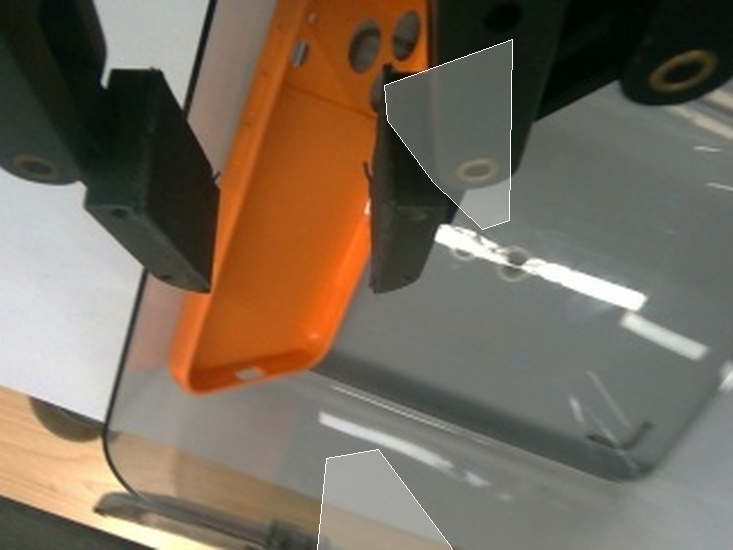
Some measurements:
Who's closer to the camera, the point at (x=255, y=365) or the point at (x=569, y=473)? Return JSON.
{"answer": "point at (x=255, y=365)"}
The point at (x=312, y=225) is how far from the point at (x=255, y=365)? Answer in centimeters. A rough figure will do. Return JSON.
{"answer_cm": 6}
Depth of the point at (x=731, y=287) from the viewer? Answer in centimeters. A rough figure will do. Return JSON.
{"answer_cm": 22}
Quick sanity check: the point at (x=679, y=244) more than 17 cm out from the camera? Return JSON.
{"answer": true}
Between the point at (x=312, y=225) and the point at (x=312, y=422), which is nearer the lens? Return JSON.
{"answer": "point at (x=312, y=225)"}
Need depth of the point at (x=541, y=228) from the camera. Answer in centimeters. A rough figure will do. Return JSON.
{"answer_cm": 21}
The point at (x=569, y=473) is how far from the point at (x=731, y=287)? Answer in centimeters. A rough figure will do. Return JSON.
{"answer_cm": 11}
